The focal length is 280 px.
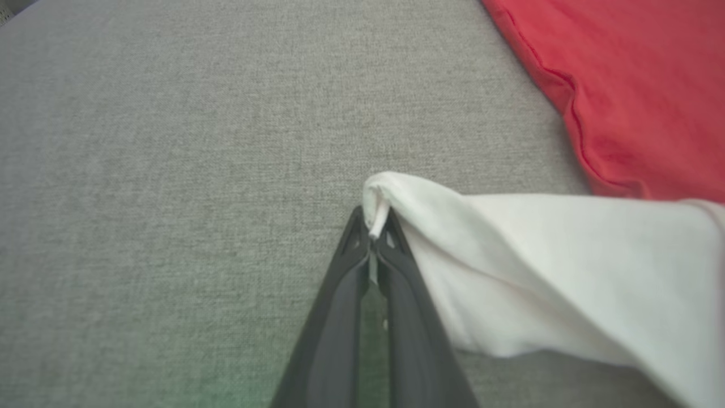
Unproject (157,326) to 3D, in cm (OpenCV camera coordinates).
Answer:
(-6.3, 4.0, 8.2)

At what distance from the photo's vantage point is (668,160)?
0.10 meters

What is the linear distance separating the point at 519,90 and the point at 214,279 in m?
0.15

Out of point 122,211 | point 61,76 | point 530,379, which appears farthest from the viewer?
point 61,76

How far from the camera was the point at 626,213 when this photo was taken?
0.316ft

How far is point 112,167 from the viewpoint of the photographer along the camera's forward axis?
0.357 ft

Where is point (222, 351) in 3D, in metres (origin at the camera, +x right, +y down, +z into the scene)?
(-0.041, 0.046, 0.080)

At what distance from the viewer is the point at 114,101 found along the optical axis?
0.13 m

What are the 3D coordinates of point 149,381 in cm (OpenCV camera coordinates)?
(-6.1, 5.4, 7.6)

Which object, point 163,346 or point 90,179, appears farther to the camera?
point 90,179

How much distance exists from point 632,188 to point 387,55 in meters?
0.12

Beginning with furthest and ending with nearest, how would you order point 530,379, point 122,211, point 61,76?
point 61,76 → point 122,211 → point 530,379

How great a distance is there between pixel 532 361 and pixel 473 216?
0.154 ft

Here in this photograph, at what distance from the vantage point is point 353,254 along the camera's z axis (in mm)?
77

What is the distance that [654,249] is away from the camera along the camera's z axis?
0.297 feet

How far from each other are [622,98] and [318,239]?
0.477 feet

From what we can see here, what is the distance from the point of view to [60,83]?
0.14 metres

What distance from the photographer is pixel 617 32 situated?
0.14 meters

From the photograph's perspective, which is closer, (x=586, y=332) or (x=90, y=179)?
(x=586, y=332)

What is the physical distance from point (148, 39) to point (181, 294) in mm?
152

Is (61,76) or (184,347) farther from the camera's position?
(61,76)

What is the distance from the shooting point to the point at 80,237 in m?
0.10
